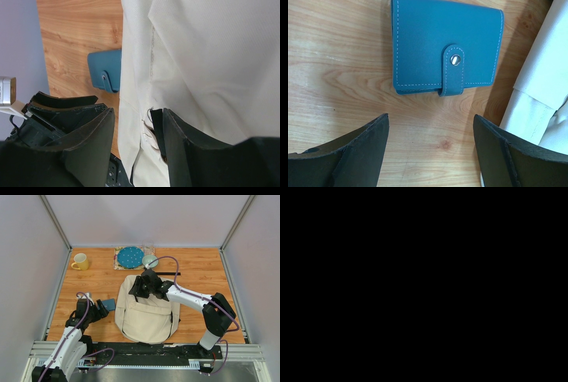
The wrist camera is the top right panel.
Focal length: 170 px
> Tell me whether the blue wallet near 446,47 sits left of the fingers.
No
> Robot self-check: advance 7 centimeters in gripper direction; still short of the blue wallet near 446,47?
No
